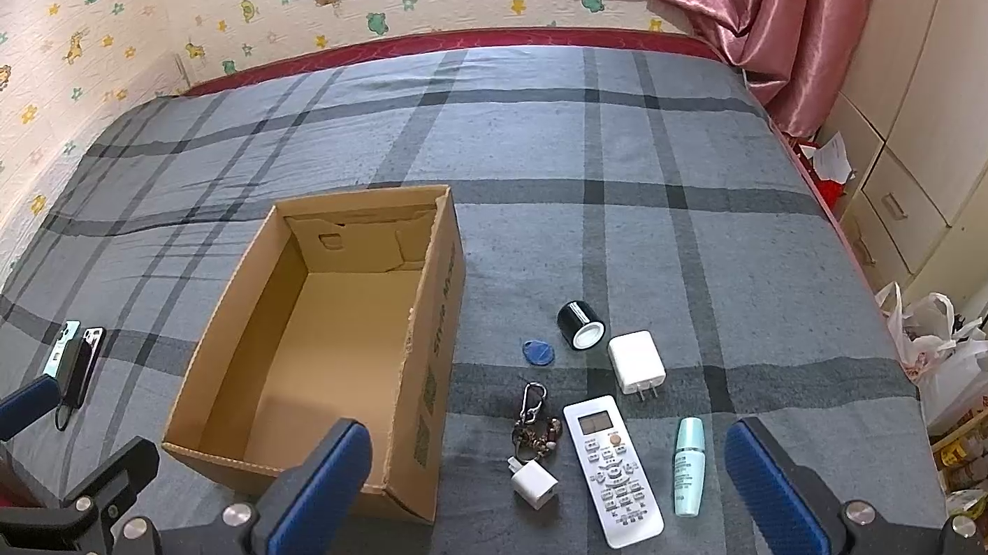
Pick the farther one: the white plug adapter at <634, 357> or the white remote control at <630, 517>. Tell me briefly. Answer: The white plug adapter sits farther back.
The white plug adapter at <634, 357> less wide than 9.5 cm? Yes or no? Answer: yes
